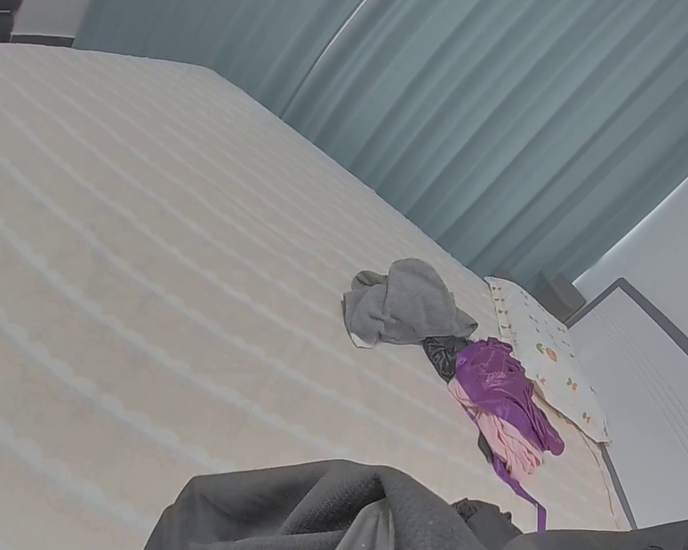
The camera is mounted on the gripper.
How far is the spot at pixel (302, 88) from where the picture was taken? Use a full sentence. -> The estimated depth of the spot at pixel (302, 88) from the camera is 1588mm.
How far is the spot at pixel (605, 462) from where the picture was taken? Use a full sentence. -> The estimated depth of the spot at pixel (605, 462) from the camera is 736mm.
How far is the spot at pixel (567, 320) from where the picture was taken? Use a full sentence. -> The estimated depth of the spot at pixel (567, 320) from the camera is 1377mm.
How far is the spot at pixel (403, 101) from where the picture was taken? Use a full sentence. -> The estimated depth of the spot at pixel (403, 101) from the camera is 1503mm.
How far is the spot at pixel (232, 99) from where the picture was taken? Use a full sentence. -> The estimated depth of the spot at pixel (232, 99) from the camera is 1202mm.
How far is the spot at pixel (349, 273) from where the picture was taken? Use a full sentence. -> The estimated depth of the spot at pixel (349, 273) from the camera is 711mm.
